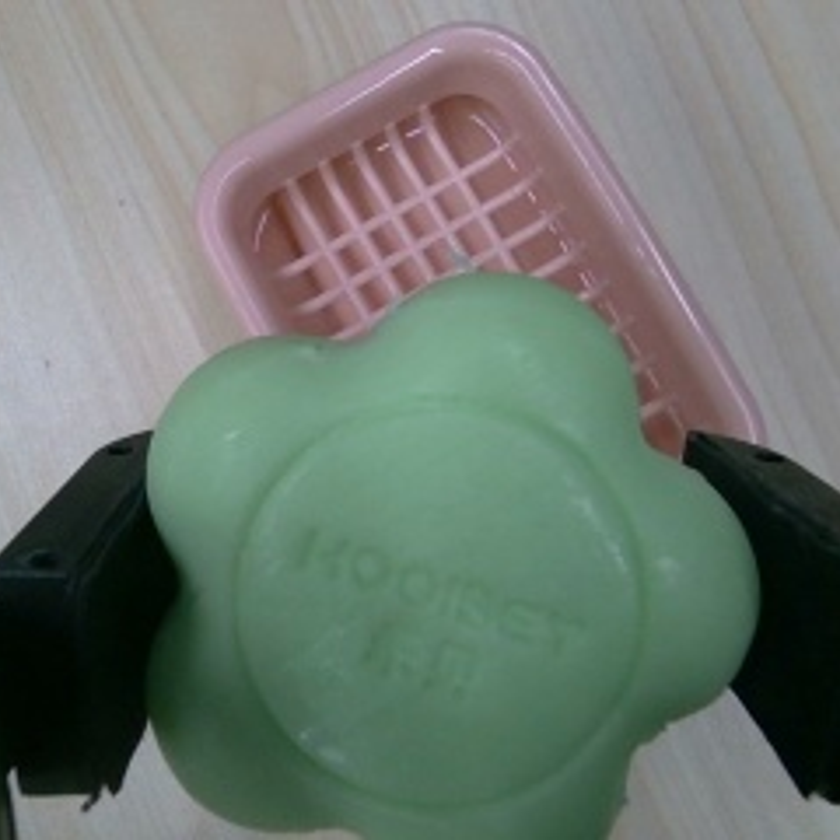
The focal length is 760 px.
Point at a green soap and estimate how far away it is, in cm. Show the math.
Location: (467, 603)
Endpoints: (173, 556), (750, 556)
Apparent size = 750 - 173 = 577 px
Physical size ≈ 5.6 cm
Depth = focal length × physical size / apparent size = 760 × 5.6 / 577 = 7.4 cm
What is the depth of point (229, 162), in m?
0.161
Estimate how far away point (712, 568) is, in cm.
7.0
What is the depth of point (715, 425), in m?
0.158
